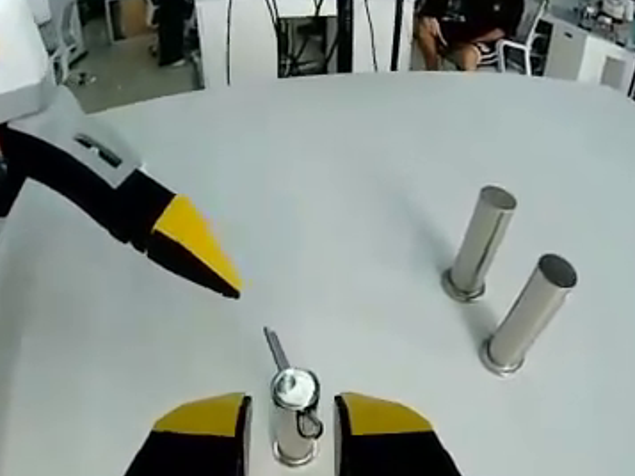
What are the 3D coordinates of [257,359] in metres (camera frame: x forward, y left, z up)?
(0.172, 0.028, -0.058)

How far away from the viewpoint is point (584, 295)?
204 mm

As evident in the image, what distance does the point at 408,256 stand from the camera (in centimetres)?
22.8

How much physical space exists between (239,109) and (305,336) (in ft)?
0.976

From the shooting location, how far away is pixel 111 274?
20.7 centimetres

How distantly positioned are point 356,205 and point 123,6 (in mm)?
5152

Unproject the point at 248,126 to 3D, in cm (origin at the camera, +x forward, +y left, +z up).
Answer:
(35.8, 6.7, 11.0)

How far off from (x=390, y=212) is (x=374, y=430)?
0.621 feet

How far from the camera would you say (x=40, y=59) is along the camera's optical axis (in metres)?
0.108

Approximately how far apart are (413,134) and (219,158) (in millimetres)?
189

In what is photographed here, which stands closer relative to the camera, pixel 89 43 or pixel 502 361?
pixel 502 361

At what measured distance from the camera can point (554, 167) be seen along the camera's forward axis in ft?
1.077

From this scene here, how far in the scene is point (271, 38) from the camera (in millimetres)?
1704

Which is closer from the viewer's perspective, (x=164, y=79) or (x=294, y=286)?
(x=294, y=286)

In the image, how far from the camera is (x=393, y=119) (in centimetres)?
38.1

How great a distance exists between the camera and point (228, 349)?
17.6cm

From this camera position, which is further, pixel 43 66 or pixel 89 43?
pixel 89 43

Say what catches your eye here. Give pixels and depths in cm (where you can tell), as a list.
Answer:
- cotter pin [276,352]
- upright pin [297,441]: 11.4 cm
